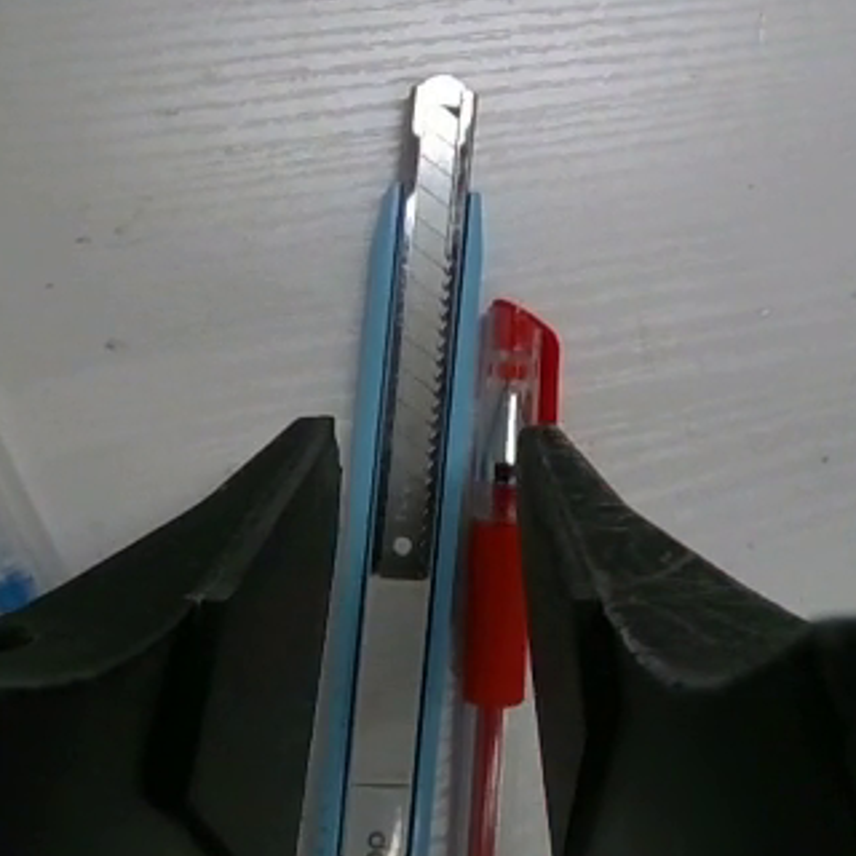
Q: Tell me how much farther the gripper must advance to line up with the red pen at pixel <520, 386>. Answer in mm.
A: Approximately 20 mm.
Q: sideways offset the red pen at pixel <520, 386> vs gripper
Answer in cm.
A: Right by 1.5 cm.
